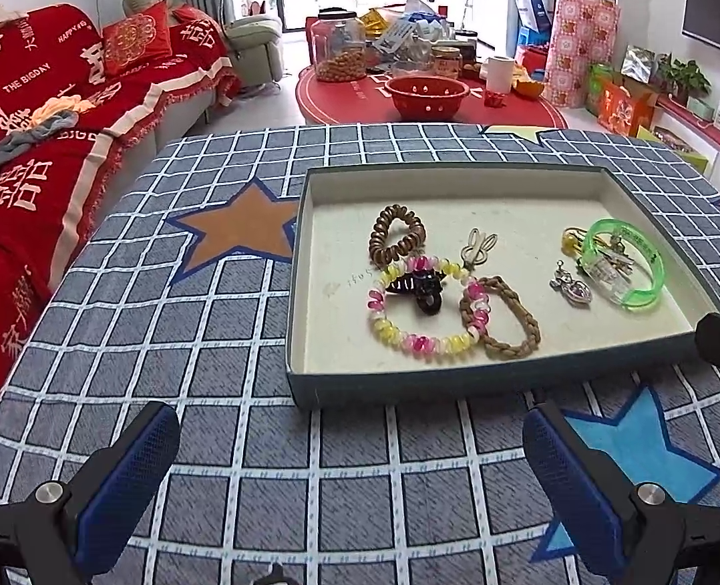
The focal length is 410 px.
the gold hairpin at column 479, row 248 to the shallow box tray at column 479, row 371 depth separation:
107 millimetres
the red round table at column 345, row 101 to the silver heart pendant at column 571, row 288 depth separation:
683 millimetres
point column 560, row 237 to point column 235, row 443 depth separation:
114 millimetres
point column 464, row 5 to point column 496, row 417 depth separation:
3489 millimetres
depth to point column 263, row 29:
2058 millimetres
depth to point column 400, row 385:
197 millimetres
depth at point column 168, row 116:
1399 millimetres
